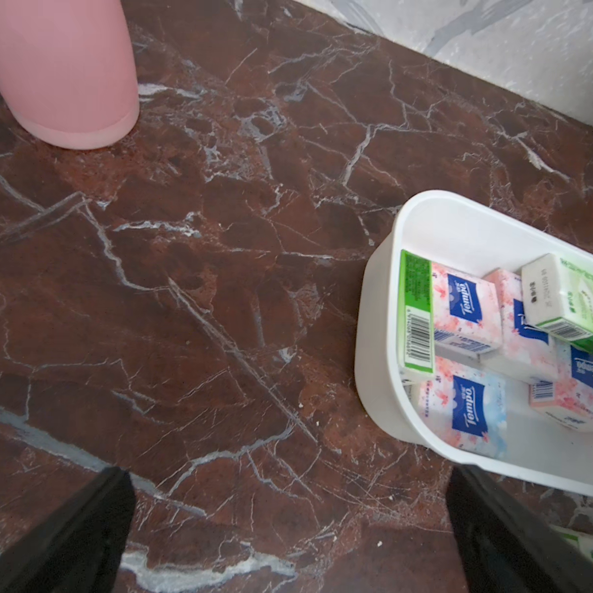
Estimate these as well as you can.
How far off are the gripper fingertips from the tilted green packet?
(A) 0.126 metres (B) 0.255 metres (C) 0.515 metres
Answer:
B
